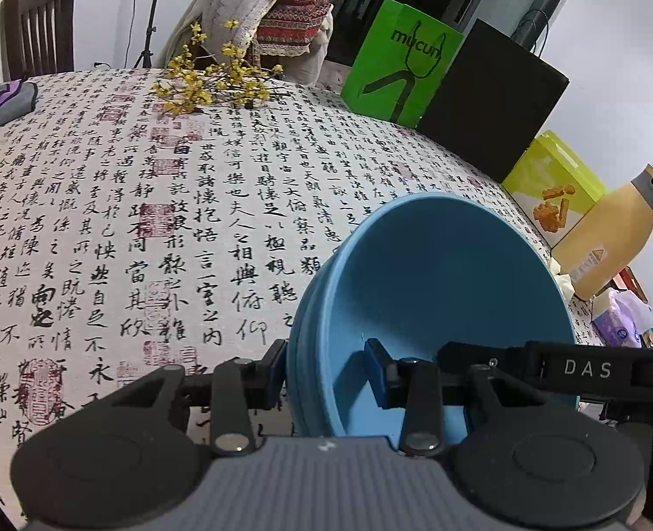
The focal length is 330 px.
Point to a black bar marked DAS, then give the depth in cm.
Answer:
[588, 369], 10.6 cm

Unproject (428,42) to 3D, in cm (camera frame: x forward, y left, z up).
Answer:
(54.4, -21.4, 47.1)

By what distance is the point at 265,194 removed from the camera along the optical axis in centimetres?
38.4

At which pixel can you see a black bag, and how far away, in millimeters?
[492,104], 613 millimeters

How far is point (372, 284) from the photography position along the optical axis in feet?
0.55

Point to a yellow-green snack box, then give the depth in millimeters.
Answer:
[553,187], 597 millimeters

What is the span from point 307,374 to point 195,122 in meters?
0.47

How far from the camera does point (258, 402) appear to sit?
0.10 m

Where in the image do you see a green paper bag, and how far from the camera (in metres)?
(397, 65), 0.583 metres

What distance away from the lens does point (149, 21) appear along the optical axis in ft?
3.67

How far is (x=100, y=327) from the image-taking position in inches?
8.45

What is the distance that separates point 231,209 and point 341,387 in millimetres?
263

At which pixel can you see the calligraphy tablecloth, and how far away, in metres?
(158, 222), 0.301 metres

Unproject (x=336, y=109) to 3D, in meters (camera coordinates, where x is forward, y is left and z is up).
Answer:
(0.640, -0.021, 0.332)

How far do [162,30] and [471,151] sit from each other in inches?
63.86

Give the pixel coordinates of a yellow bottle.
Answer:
(614, 235)

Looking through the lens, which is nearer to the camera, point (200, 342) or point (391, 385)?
point (391, 385)

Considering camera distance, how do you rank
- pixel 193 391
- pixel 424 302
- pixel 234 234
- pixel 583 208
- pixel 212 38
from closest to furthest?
pixel 193 391
pixel 424 302
pixel 234 234
pixel 583 208
pixel 212 38

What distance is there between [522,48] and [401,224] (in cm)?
70.2

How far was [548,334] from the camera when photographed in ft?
0.49

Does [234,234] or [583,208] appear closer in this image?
[234,234]

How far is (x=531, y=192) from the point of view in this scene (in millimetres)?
653

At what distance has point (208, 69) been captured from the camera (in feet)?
1.62
